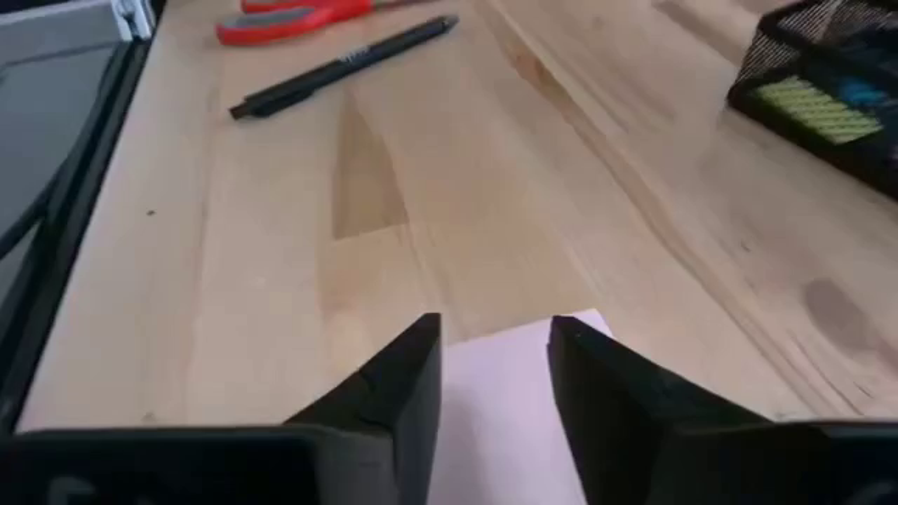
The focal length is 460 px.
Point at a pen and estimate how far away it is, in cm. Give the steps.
Position in the image: (344, 63)
Edges: (233, 116), (455, 24)
Apparent size = √((455 - 233)² + (116 - 24)²) = 240 px
Real size ≈ 14.5 cm
Depth = focal length · real size / apparent size = 460 · 14.5 / 240 = 27.8 cm
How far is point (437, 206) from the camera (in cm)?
18.4
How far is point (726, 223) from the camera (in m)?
0.17
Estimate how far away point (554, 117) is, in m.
0.22
